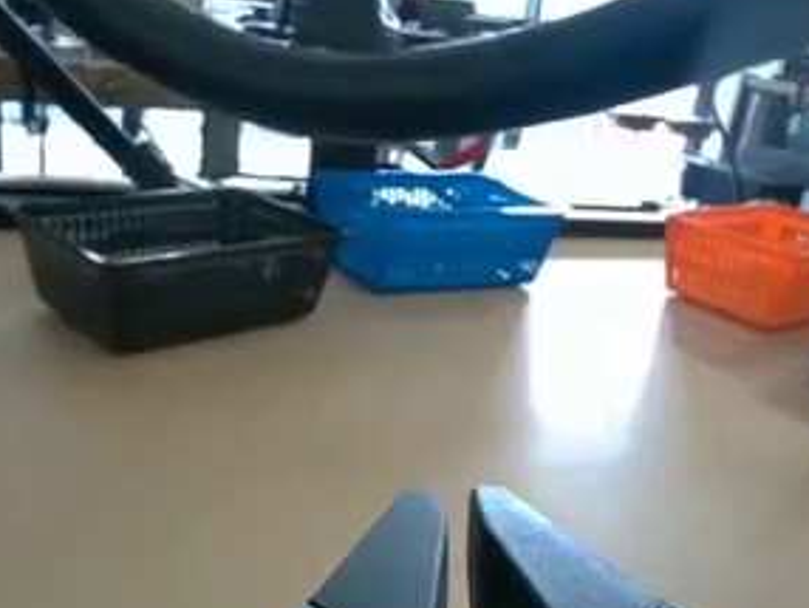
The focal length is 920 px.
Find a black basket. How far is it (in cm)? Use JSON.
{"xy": [162, 270], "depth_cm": 45.7}
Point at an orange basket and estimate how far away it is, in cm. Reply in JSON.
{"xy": [753, 255], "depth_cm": 63.3}
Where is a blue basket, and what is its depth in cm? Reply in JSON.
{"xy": [445, 233], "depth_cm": 60.6}
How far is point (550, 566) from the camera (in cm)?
8.3
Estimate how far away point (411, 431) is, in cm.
42.9
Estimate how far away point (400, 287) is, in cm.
61.3
